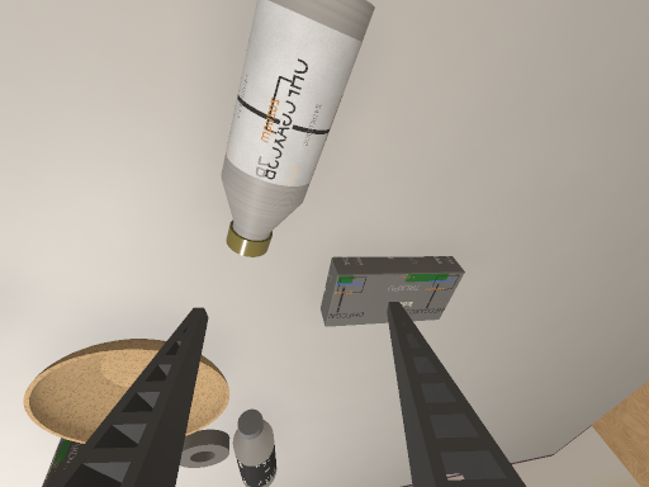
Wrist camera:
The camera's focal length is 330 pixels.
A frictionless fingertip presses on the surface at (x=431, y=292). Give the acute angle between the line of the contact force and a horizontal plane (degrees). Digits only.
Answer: 90
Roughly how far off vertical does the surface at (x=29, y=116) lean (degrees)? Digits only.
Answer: 90
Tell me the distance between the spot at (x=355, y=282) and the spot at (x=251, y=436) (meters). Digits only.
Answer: 0.246
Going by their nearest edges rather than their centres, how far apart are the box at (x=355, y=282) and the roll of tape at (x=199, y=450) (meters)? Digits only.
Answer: 0.255
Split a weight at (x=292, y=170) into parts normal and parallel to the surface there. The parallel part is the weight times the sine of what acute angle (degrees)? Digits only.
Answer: 17
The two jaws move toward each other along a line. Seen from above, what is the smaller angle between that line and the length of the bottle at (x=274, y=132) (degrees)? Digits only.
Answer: 68
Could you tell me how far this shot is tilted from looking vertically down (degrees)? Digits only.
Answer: 40
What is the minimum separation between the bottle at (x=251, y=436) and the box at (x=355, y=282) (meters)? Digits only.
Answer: 0.172
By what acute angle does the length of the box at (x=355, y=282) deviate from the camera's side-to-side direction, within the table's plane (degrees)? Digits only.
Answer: 9
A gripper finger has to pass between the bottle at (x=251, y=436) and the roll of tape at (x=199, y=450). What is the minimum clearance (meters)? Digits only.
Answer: 0.010
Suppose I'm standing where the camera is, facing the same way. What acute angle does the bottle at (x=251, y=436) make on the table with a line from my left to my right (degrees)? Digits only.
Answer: 87
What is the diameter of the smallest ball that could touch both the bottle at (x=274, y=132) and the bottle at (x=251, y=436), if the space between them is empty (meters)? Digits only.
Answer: 0.264
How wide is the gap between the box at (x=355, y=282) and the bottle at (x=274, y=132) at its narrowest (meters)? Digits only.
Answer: 0.068
